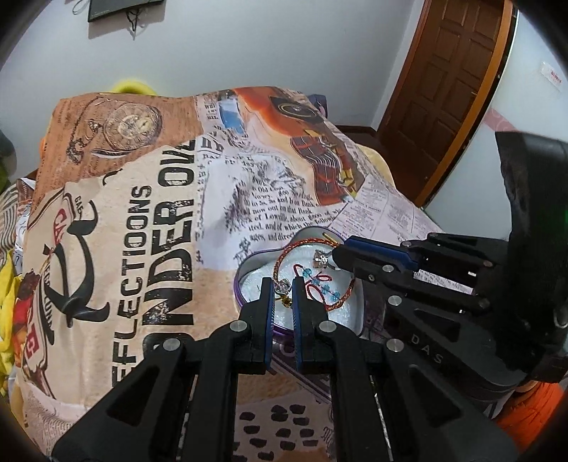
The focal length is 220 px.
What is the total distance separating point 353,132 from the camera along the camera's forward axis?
1874mm

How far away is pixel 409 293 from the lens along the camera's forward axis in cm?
9.5

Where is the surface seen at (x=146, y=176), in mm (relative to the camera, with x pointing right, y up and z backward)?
(-150, 57, -198)

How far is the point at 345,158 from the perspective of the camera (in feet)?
1.250

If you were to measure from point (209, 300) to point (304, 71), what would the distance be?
153.5 cm

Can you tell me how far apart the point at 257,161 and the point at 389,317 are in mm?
227

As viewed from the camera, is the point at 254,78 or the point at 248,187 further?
the point at 254,78

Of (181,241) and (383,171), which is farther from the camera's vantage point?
(383,171)

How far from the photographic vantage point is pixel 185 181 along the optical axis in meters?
0.212

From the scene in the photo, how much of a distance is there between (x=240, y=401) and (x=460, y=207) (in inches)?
49.64

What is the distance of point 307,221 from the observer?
23.8cm

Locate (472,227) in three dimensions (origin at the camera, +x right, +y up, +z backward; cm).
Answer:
(99.6, 0.5, -84.0)

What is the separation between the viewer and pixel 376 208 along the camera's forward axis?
0.267 m

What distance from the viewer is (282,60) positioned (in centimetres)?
106.9

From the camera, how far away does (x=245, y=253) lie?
7.47 inches

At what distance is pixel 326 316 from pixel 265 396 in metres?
0.089

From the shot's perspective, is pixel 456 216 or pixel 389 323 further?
pixel 456 216
